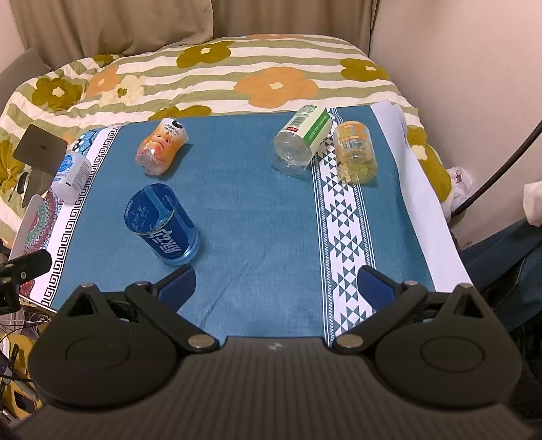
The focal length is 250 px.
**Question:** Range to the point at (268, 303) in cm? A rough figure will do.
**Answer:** 27

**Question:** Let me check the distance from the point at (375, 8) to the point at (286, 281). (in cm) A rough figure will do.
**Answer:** 129

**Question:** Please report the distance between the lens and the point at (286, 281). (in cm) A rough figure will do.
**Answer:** 29

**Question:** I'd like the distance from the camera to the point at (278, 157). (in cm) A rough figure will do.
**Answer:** 37

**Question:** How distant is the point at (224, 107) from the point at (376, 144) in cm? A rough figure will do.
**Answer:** 53

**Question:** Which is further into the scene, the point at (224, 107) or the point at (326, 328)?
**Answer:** point at (224, 107)

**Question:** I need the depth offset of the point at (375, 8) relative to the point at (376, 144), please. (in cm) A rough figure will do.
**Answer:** 45

